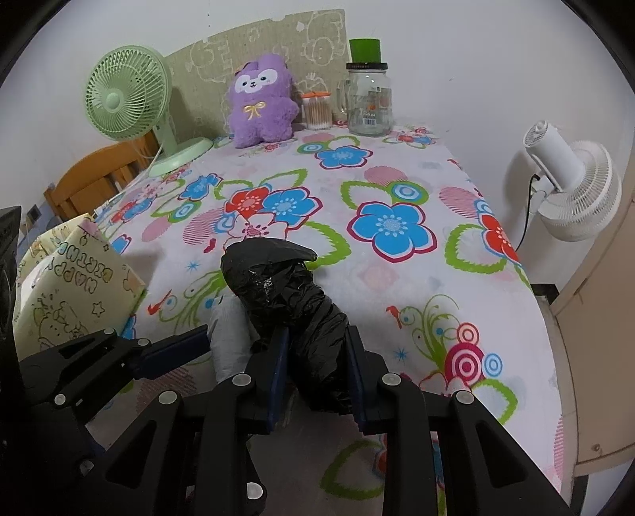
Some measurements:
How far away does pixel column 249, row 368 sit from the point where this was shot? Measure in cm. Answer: ~8.9 cm
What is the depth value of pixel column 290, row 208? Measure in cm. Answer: ~25.0 cm
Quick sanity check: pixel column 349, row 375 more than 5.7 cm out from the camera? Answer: yes
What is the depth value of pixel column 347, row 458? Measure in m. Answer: ~0.101 m
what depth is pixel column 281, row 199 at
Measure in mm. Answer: ~265 mm
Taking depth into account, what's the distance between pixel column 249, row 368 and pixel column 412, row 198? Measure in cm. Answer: ~23.2 cm
